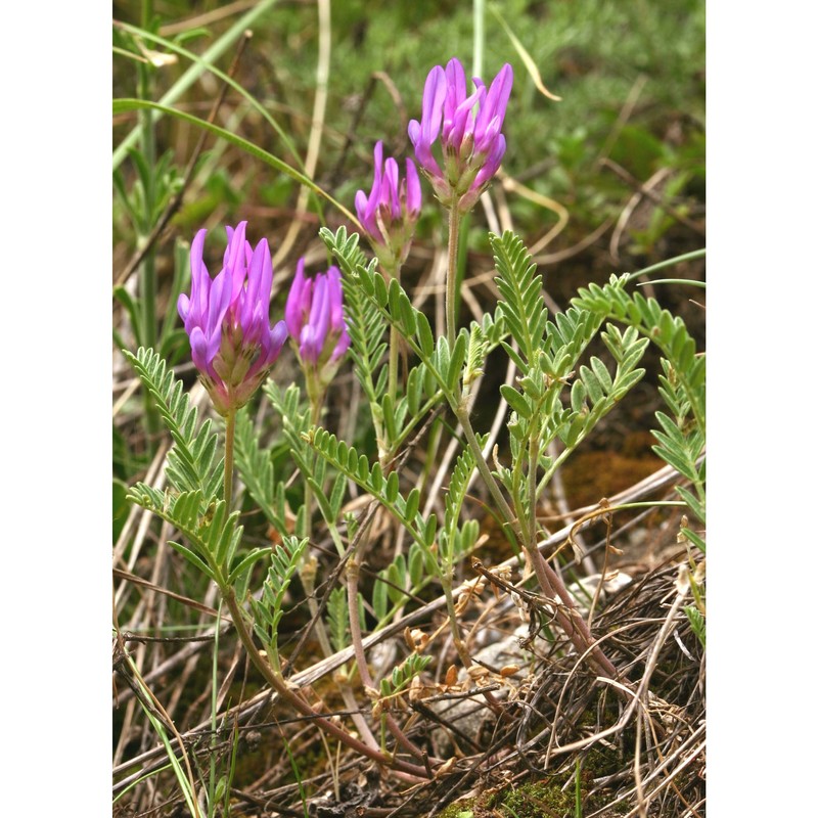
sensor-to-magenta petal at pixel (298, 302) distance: 13.9 inches
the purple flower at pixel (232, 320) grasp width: 0.8 inches
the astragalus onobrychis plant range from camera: 13.4 inches
